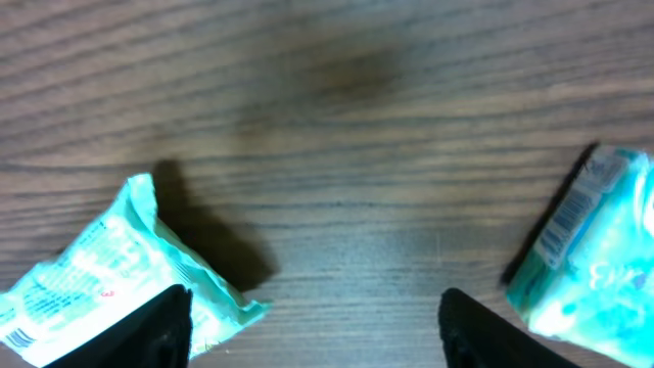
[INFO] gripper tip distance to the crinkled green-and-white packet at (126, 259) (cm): 8.3
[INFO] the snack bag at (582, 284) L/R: right
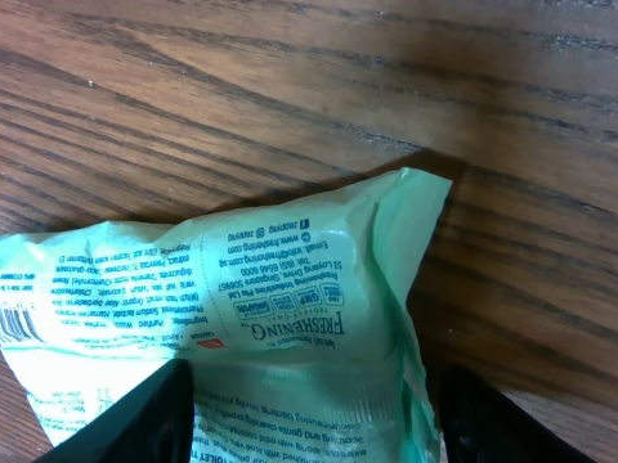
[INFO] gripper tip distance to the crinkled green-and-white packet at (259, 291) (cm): 2.8
